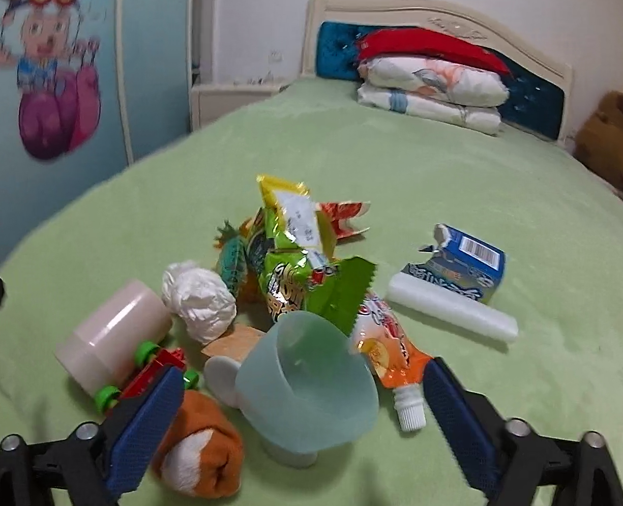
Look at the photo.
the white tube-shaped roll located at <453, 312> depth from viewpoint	229 millimetres
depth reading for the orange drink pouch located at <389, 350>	170 millimetres
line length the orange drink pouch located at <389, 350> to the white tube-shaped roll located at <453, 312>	91 millimetres
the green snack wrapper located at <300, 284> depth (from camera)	162 millimetres
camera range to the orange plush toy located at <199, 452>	104 millimetres
